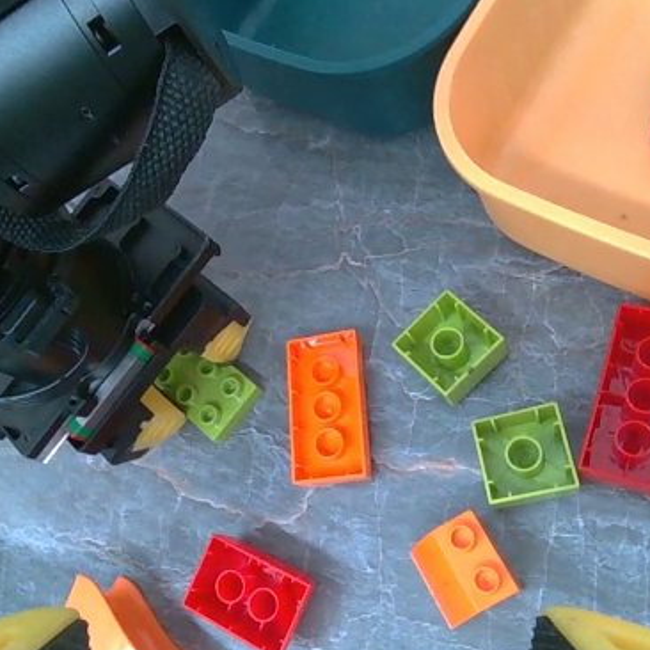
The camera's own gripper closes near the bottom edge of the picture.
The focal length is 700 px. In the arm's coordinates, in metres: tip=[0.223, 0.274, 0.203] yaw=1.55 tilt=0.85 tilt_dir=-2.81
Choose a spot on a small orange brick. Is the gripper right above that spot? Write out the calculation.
Small orange brick: pixel (466, 574)
Going straight down, the gripper lands at: (492, 623)
Error right in the image ≈ -0.003 m
Error up in the image ≈ 0.017 m
Image right, in the arm's axes = (cos(yaw), sin(yaw)) = (cos(1.55), sin(1.55)) = (0.021, 1.000)
Image up, in the arm's axes = (-sin(yaw), cos(yaw)) = (-1.000, 0.021)
Move = error right × image right + error up × image up = -0.003 × (0.021, 1.000) + 0.017 × (-1.000, 0.021) = (-0.017, -0.003) m
Target = tip + move = (0.223, 0.274) + (-0.017, -0.003) = (0.206, 0.271) m
Length of the move = √((-0.017)² + (-0.003)²) = 0.017 m
Lined up (within 0.02 m)? 0.017 < 0.02, so yes
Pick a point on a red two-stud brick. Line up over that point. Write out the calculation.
Red two-stud brick: pixel (245, 588)
Going straight down, the gripper lands at: (492, 623)
Error right in the image ≈ -0.090 m
Error up in the image ≈ 0.013 m
Image right, in the arm's axes = (cos(yaw), sin(yaw)) = (cos(1.55), sin(1.55)) = (0.021, 1.000)
Image up, in the arm's axes = (-sin(yaw), cos(yaw)) = (-1.000, 0.021)
Move = error right × image right + error up × image up = -0.090 × (0.021, 1.000) + 0.013 × (-1.000, 0.021) = (-0.015, -0.090) m
Target = tip + move = (0.223, 0.274) + (-0.015, -0.090) = (0.208, 0.184) m
Length of the move = √((-0.015)² + (-0.090)²) = 0.091 m
Lined up before the move (within 0.02 m)? 0.091 ≥ 0.02, so no
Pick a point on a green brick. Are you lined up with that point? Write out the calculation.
Green brick: pixel (450, 343)
Going straight down, the gripper lands at: (492, 623)
Error right in the image ≈ -0.005 m
Error up in the image ≈ 0.107 m
Image right, in the arm's axes = (cos(yaw), sin(yaw)) = (cos(1.55), sin(1.55)) = (0.021, 1.000)
Image up, in the arm's axes = (-sin(yaw), cos(yaw)) = (-1.000, 0.021)
Move = error right × image right + error up × image up = -0.005 × (0.021, 1.000) + 0.107 × (-1.000, 0.021) = (-0.107, -0.003) m
Target = tip + move = (0.223, 0.274) + (-0.107, -0.003) = (0.116, 0.271) m
Length of the move = √((-0.107)² + (-0.003)²) = 0.107 m
Lined up (within 0.02 m)? 0.107 ≥ 0.02, so no
